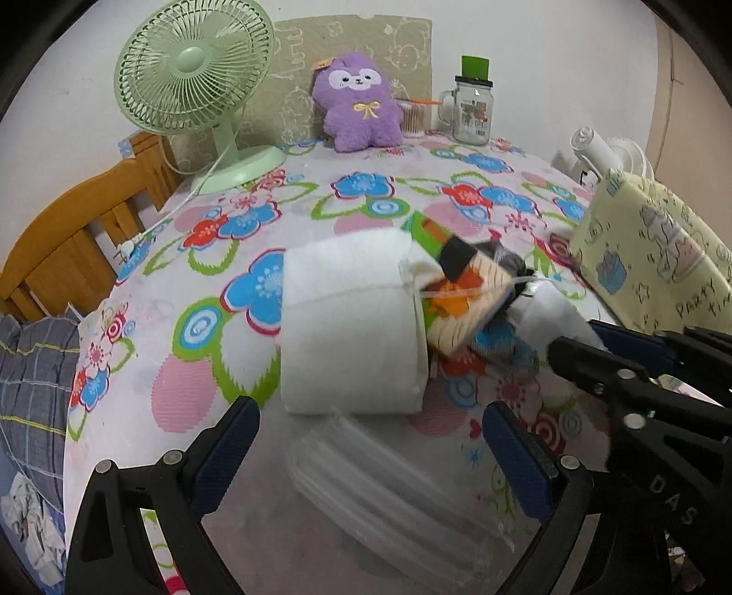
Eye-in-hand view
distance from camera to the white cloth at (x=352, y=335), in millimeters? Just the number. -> 125
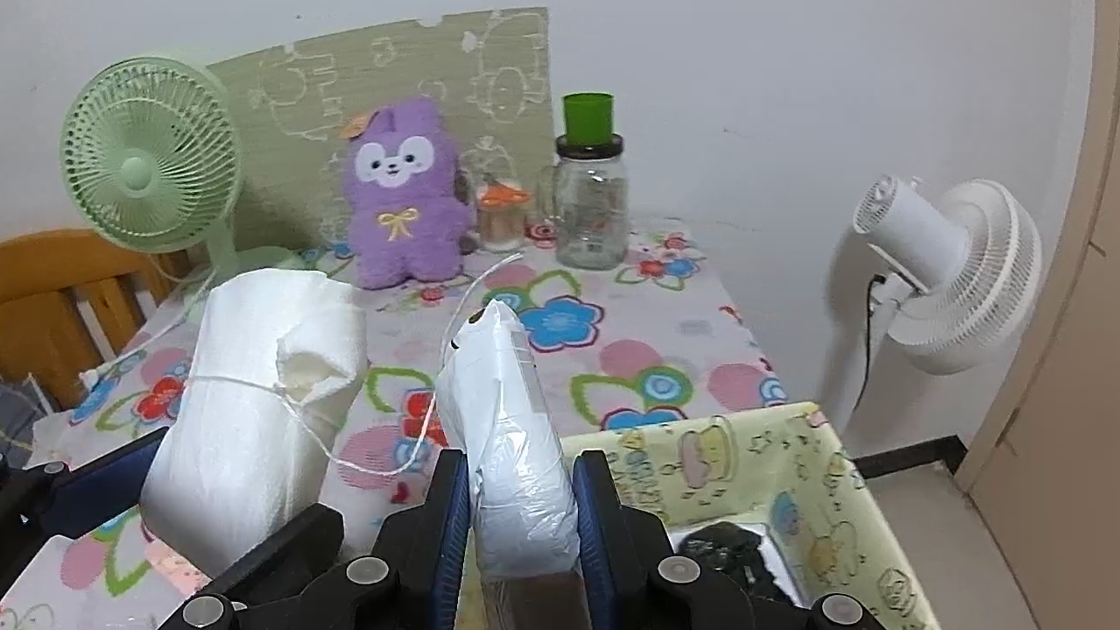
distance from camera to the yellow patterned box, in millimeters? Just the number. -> 271
